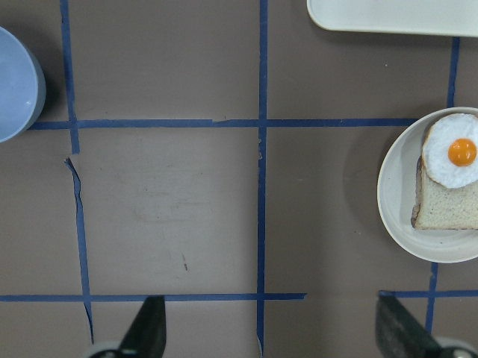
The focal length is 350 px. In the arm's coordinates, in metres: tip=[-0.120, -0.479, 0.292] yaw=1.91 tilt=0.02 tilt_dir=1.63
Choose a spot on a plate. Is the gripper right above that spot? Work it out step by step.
Plate: pixel (392, 194)
Going straight down, the gripper lands at: (247, 196)
Offset right in the image ≈ 0.190 m
Offset up in the image ≈ 0.000 m
Image right, in the arm's axes = (cos(yaw), sin(yaw)) = (cos(1.91), sin(1.91)) = (-0.333, 0.943)
Image up, in the arm's axes = (-sin(yaw), cos(yaw)) = (-0.943, -0.333)
Move = offset right · image right + offset up · image up = 0.190 · (-0.333, 0.943) + 0.000 · (-0.943, -0.333) = (-0.063, 0.179) m
Goal = tip + move = (-0.120, -0.479) + (-0.063, 0.179) = (-0.183, -0.300) m
Distance to move = √((-0.063)² + 0.179²) = 0.190 m
Lined up (within 0.02 m)? 0.190 ≥ 0.02, so no
